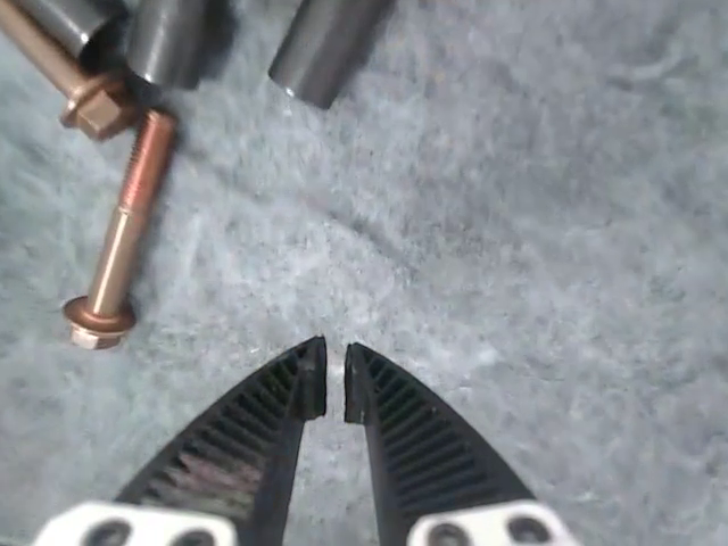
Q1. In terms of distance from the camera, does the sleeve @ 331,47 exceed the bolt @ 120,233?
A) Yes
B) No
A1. B

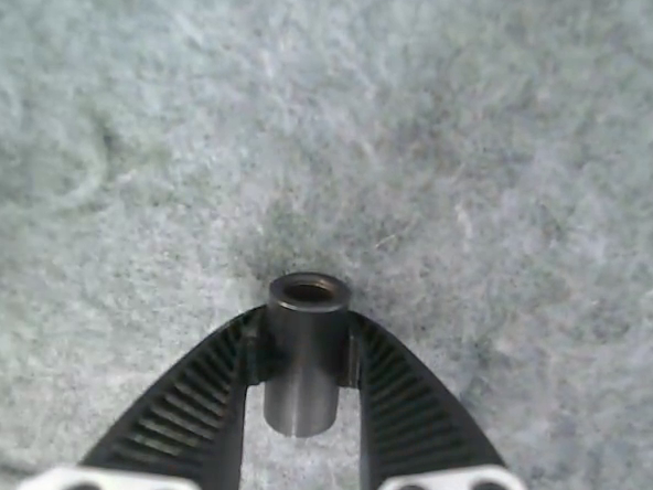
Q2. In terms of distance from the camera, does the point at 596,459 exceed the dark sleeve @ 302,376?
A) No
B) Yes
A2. B

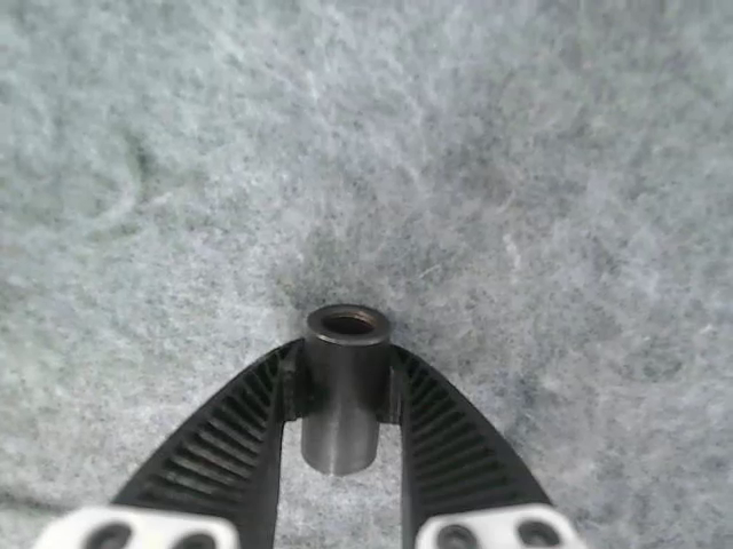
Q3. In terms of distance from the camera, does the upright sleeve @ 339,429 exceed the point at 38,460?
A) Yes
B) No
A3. B

